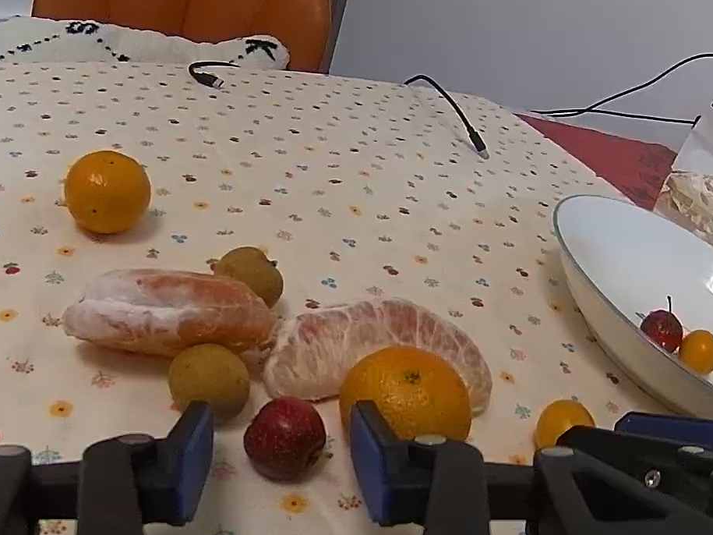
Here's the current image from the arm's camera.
Who's farther from the camera here, the white plate or the red fruit at (284, 440)? When the white plate and the red fruit at (284, 440) are compared by camera distance, the farther is the white plate.
To grasp the red fruit at (284, 440), what opening width is needed? The real width of the red fruit at (284, 440) is roughly 2.3 cm.
Need depth of the green fruit at (206, 373) from the camera. The green fruit at (206, 373) is at a depth of 17.3 cm.
